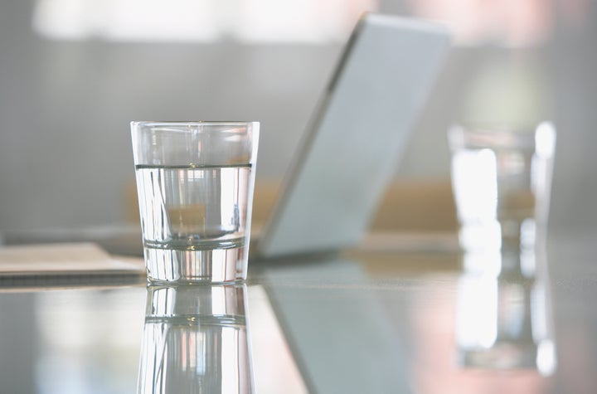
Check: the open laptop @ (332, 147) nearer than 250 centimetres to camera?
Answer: Yes
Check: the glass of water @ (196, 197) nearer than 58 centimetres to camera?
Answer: No
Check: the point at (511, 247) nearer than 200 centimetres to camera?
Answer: Yes
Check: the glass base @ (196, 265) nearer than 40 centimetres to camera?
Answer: No
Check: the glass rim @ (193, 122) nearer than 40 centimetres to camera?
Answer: No
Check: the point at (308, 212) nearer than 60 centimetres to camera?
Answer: No
